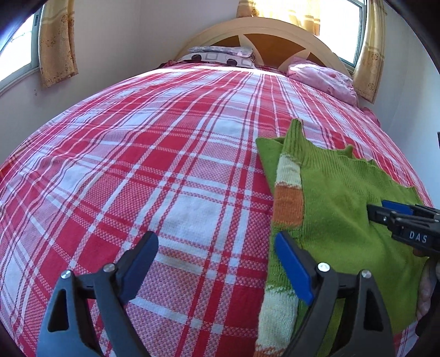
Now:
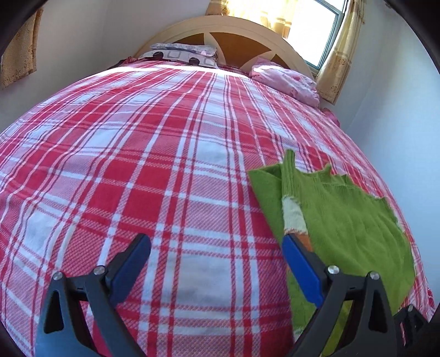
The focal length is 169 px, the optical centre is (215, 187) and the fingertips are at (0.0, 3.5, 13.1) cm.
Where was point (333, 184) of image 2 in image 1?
[352, 159]
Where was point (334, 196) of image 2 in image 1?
[351, 170]
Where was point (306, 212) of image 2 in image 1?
[305, 171]
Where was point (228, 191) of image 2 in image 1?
[236, 155]
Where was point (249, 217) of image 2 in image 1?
[252, 176]
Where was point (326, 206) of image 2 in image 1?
[337, 174]
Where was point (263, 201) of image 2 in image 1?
[265, 163]
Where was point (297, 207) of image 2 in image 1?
[292, 164]
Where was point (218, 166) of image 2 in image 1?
[232, 137]
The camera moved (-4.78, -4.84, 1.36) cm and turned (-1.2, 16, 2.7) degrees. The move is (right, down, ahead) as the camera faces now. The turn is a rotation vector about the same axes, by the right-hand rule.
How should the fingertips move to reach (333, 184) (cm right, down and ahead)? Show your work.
In image 1: (352, 159)
Lens distortion: too large to triangulate
Depth by eye ~ 24.5 cm
Right of the camera ~ 20.9 cm
Down from the camera ~ -0.5 cm
From the fingertips = (right, down, depth) - fingertips = (20.9, -0.5, 24.5) - (0.0, 3.5, 13.1) = (20.9, -4.0, 11.4) cm
Between the fingers? no
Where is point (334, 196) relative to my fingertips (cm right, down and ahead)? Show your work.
In image 1: (351, 170)
Lens distortion: too large to triangulate
Depth by eye ~ 22.8 cm
Right of the camera ~ 19.9 cm
Down from the camera ~ 1.5 cm
From the fingertips = (right, down, depth) - fingertips = (19.9, 1.5, 22.8) - (0.0, 3.5, 13.1) = (19.9, -2.0, 9.7) cm
Between the fingers? no
